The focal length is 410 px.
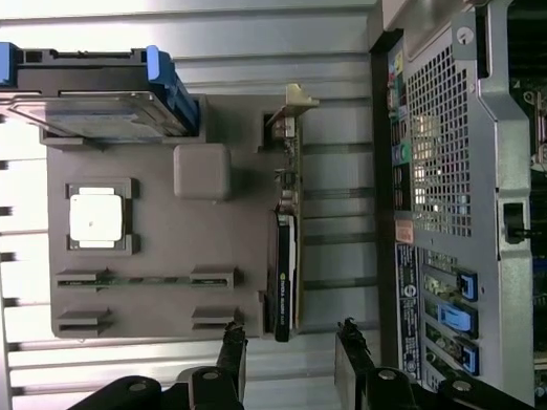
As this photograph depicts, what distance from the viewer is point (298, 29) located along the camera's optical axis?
36.3cm

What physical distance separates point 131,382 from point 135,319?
272mm

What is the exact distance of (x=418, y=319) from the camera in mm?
347

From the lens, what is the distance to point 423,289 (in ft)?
1.110

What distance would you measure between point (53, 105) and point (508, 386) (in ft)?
0.898

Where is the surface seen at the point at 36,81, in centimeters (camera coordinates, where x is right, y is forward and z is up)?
(-11.7, 20.4, 6.1)

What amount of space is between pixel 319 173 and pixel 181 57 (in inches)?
6.16

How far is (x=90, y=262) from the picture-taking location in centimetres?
34.9

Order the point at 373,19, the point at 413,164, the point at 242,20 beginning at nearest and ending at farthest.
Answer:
1. the point at 413,164
2. the point at 373,19
3. the point at 242,20

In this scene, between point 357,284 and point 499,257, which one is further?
point 357,284

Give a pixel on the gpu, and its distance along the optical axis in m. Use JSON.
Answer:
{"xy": [283, 286], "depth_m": 0.282}

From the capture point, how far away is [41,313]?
1.178 ft

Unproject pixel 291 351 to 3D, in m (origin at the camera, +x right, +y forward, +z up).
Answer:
(0.016, 0.365, -0.131)

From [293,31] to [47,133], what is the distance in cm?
21.8

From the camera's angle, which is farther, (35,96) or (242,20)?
(242,20)

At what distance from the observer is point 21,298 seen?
0.359 metres

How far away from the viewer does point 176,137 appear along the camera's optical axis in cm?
32.2

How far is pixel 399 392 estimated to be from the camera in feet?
0.314

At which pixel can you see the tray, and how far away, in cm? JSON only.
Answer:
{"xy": [158, 250], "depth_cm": 35.4}
